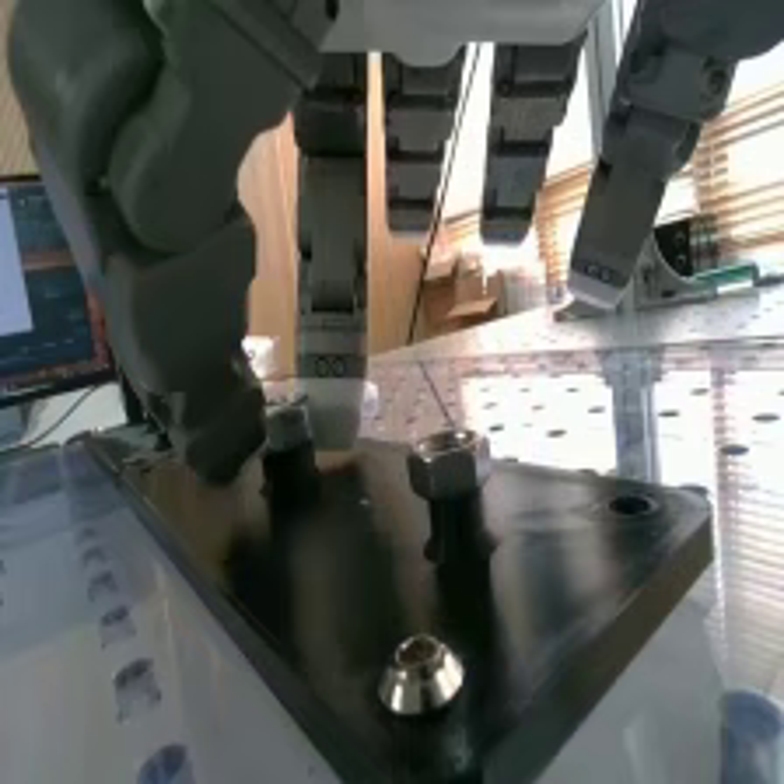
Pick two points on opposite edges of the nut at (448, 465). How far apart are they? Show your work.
True size ≈ 1.3 cm
Opposite edges: (407, 465), (488, 465)
Size in pixels = 488 - 407 = 81 px
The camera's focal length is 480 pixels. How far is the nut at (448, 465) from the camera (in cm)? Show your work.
Depth = focal length × true size / size in pixels = 480 × 1.3 / 81 = 7.7 cm
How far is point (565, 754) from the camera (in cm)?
5.3
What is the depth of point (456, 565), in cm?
7.9
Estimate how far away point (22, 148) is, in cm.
224.1
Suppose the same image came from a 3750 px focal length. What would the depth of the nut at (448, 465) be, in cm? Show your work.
Depth = focal length × true size / size in pixels = 3750 × 1.3 / 81 = 60.2 cm
